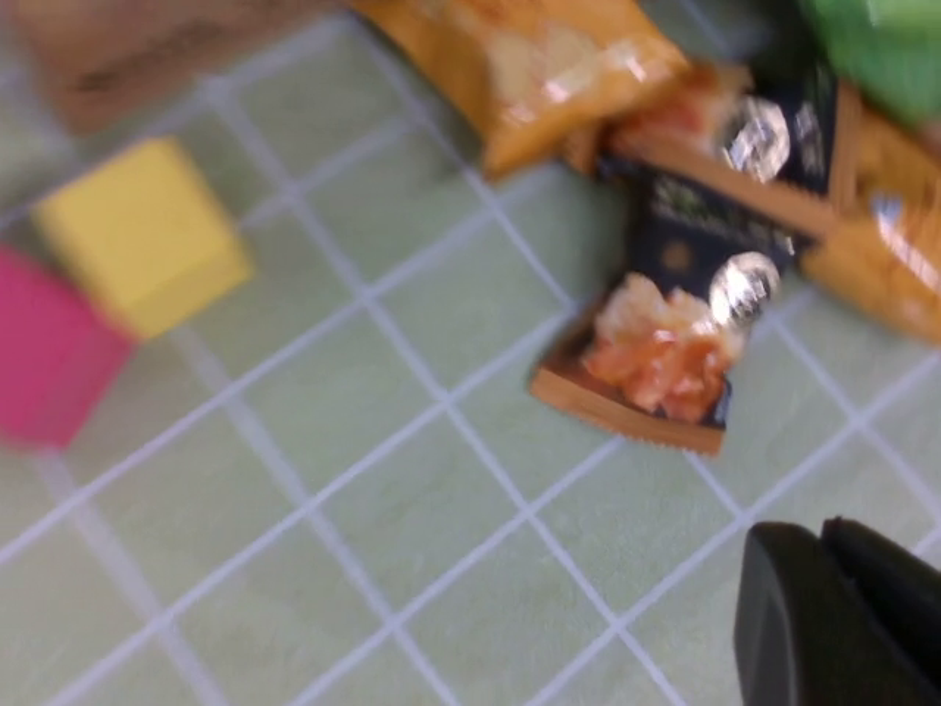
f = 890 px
> Knock the yellow block at x=138, y=228 into the small snack packet at x=638, y=368: which way does the small snack packet at x=638, y=368 go on camera, right or left?
right
> In pixel coordinates where y counts downward from the top row, which of the small snack packet at x=638, y=368 or the yellow block at x=138, y=228 has the smaller y value?
the yellow block
> From the camera's view, which of the two is not the rightmost: the yellow block at x=138, y=228 or the small snack packet at x=638, y=368?
the yellow block
> In OpenGL-style texture coordinates with v = 0 at the bottom of the image, which has the greater v, the yellow block at x=138, y=228 or the small snack packet at x=638, y=368?
the yellow block
